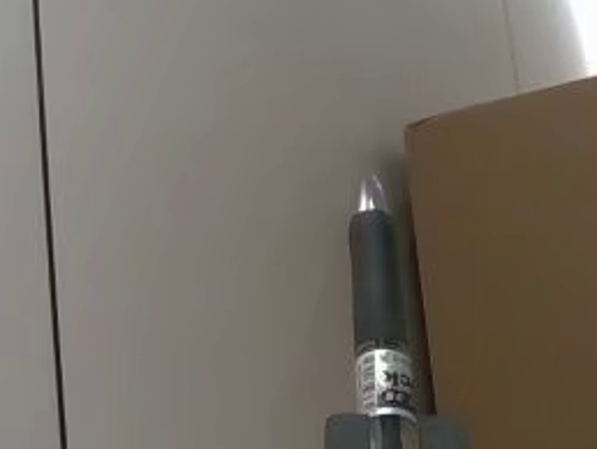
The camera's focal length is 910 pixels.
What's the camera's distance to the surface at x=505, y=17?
Approximately 1329 millimetres.
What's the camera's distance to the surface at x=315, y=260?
Approximately 702 millimetres.
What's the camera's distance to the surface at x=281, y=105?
Approximately 694 millimetres.
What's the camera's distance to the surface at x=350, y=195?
Approximately 774 millimetres.
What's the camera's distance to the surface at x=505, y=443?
Approximately 755 millimetres.
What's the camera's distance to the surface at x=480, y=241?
Approximately 783 millimetres.
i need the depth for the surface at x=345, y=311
That's 730 millimetres.
